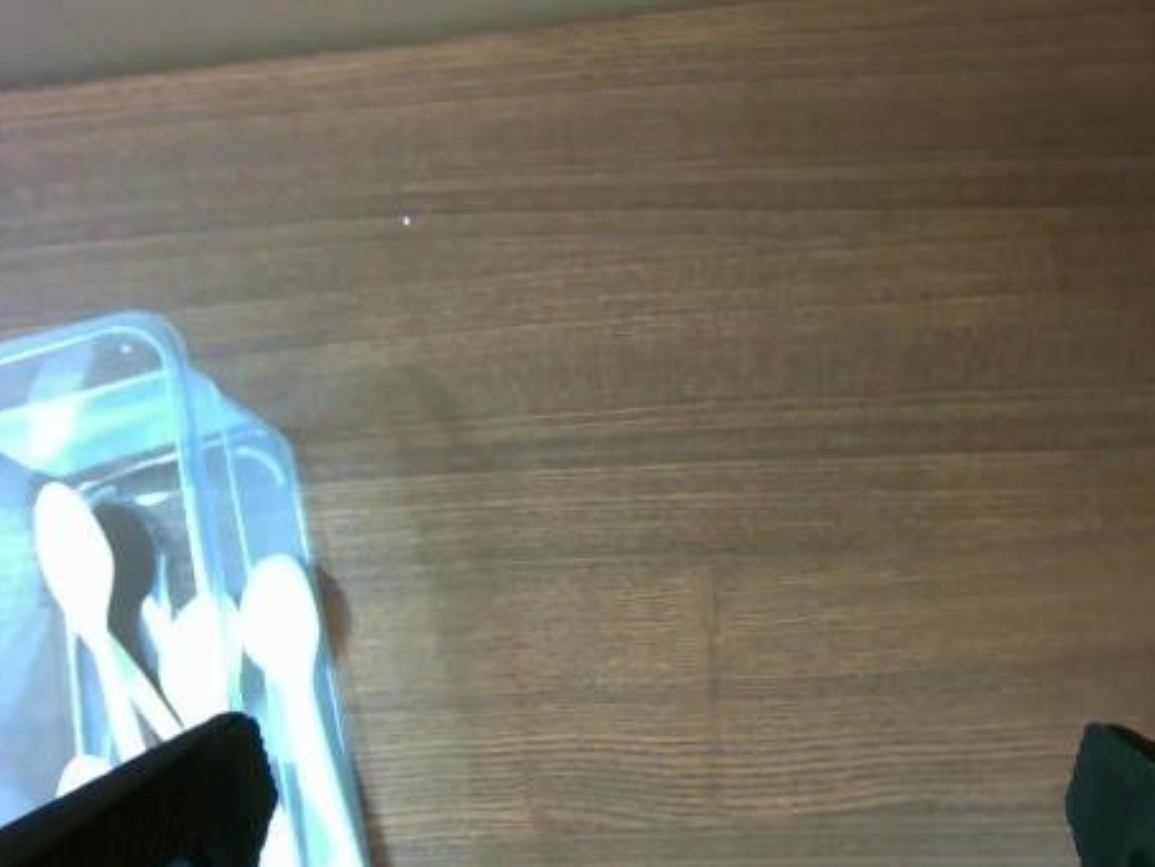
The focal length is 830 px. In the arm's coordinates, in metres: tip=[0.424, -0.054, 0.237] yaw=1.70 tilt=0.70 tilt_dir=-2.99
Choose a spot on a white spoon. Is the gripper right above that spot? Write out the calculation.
White spoon: pixel (276, 603)
Going straight down, the gripper lands at: (682, 709)
Gap right in the image ≈ -0.168 m
Gap up in the image ≈ 0.040 m
Image right, in the arm's axes = (cos(yaw), sin(yaw)) = (cos(1.70), sin(1.70)) = (-0.129, 0.992)
Image up, in the arm's axes = (-sin(yaw), cos(yaw)) = (-0.992, -0.129)
Move = gap right × image right + gap up × image up = -0.168 × (-0.129, 0.992) + 0.040 × (-0.992, -0.129) = (-0.018, -0.172) m
New position = tip + move = (0.424, -0.054) + (-0.018, -0.172) = (0.406, -0.226) m
Length of the move = √((-0.018)² + (-0.172)²) = 0.173 m
Lined up (within 0.02 m)? 0.173 ≥ 0.02, so no
